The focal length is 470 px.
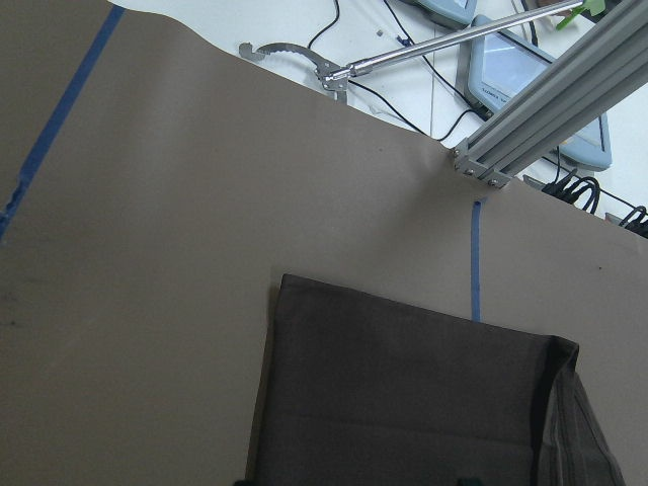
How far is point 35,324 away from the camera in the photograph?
1.001 ft

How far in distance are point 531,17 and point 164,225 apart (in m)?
0.777

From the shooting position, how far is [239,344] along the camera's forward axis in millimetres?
353

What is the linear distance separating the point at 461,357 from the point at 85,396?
30.6 centimetres

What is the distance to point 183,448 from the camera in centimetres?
31.1

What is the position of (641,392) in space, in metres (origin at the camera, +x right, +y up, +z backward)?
(0.344, -0.159, -0.509)

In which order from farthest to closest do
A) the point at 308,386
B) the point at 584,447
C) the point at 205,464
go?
the point at 584,447 > the point at 308,386 > the point at 205,464

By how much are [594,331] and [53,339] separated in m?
0.520

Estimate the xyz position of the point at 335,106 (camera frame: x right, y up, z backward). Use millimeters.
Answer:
(12, 145, -492)

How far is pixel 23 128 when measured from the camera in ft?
1.156

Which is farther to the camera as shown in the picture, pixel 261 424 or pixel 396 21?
pixel 396 21

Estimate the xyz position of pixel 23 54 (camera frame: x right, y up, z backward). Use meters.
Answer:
(-0.241, 0.154, -0.376)

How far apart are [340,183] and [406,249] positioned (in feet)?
0.295

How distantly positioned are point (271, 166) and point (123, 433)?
0.246 meters

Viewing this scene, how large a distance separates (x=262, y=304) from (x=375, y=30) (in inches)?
21.64

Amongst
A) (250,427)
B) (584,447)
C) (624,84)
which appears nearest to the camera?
(250,427)

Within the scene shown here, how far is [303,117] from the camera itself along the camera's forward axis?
46.8cm

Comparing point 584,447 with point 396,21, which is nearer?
point 584,447

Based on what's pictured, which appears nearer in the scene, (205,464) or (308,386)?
(205,464)

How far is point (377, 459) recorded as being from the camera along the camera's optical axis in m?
0.361

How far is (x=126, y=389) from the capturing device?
31.2cm

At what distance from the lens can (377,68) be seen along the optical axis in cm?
67.5

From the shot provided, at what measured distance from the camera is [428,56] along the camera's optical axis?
77.0 cm
